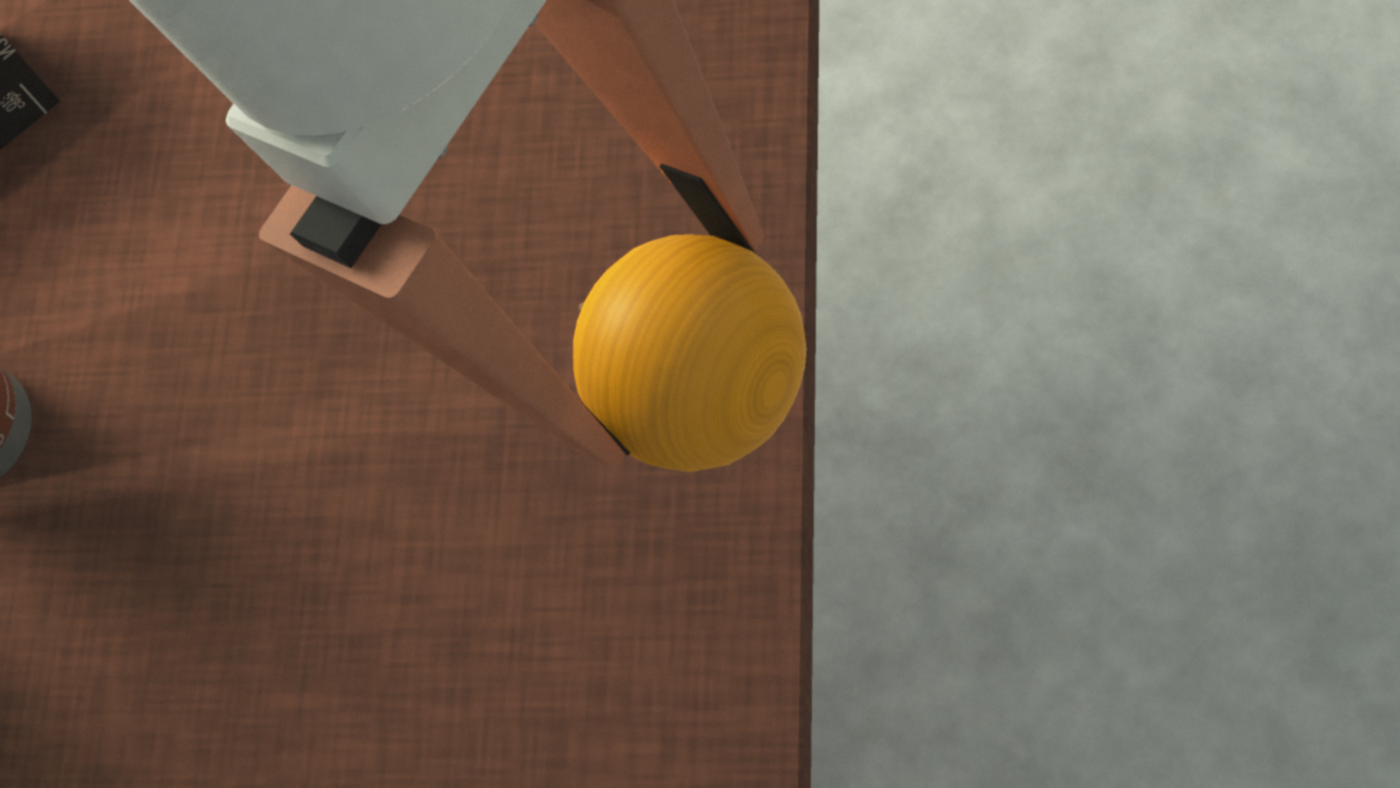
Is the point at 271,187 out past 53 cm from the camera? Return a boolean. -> True
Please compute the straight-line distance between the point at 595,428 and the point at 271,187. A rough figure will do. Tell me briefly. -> About 46 cm.
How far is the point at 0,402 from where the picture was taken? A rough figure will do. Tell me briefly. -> About 85 cm from the camera.
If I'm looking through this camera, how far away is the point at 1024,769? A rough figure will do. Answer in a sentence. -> I'd say 155 cm.
